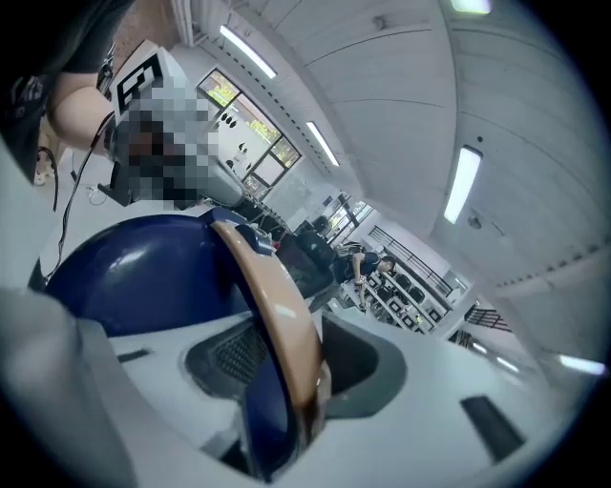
The point at (287,160) has a depth from the camera of 4.25 meters.
For the point at (245,132) versus the point at (405,205), closer to the camera is the point at (405,205).
The point at (353,177) lies at roughly 3.33 meters from the camera.
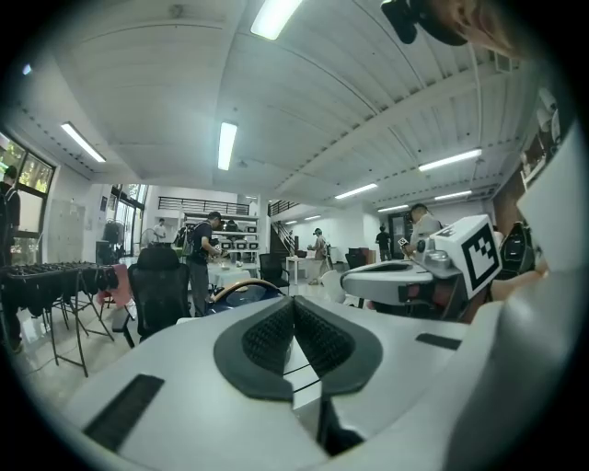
The point at (292,278) has a depth from the camera of 4.26 meters.
For the point at (317,160) versus the point at (341,143), closer to the camera is the point at (341,143).
The point at (182,132) lies at roughly 1.52 meters from the camera.
